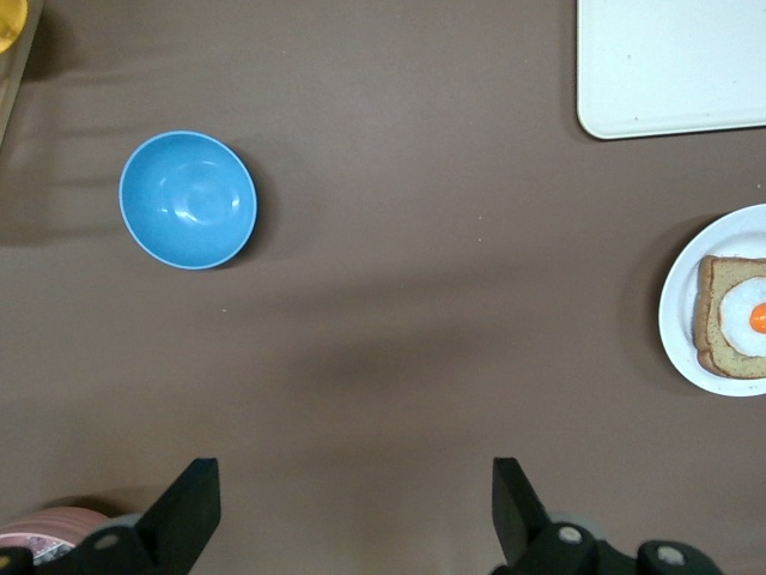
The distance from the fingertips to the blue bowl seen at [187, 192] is 42.3 centimetres.
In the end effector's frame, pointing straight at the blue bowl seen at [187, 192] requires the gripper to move up.
